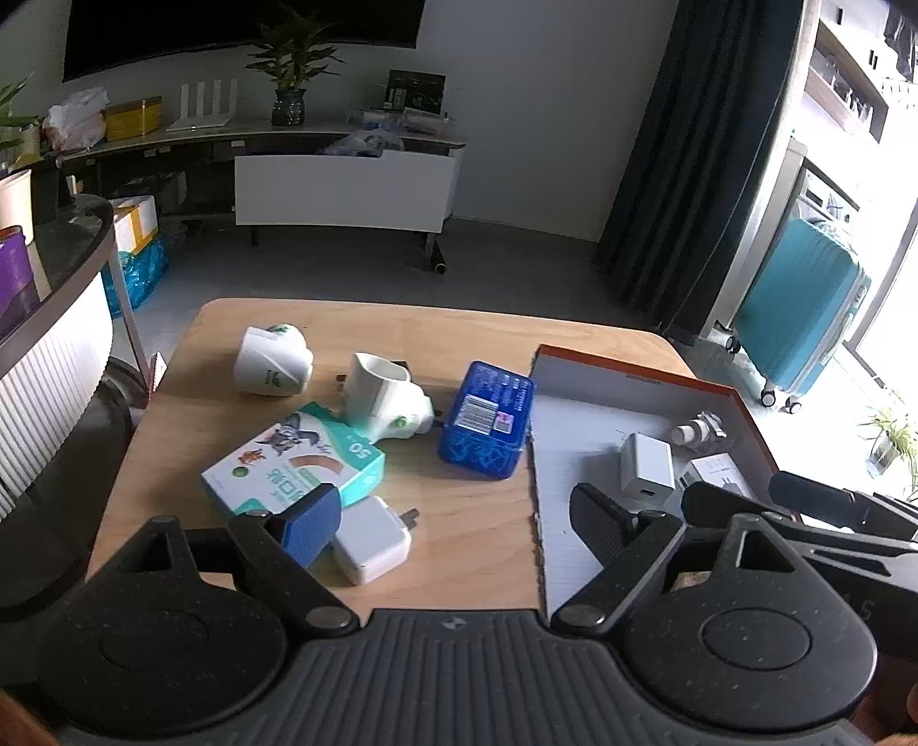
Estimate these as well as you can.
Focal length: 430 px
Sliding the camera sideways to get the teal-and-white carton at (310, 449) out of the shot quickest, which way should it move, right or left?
Right
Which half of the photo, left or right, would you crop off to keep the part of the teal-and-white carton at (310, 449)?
Right
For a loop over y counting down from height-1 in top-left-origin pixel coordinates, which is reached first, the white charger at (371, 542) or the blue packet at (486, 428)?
The white charger
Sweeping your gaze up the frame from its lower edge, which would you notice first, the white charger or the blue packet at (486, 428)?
The white charger
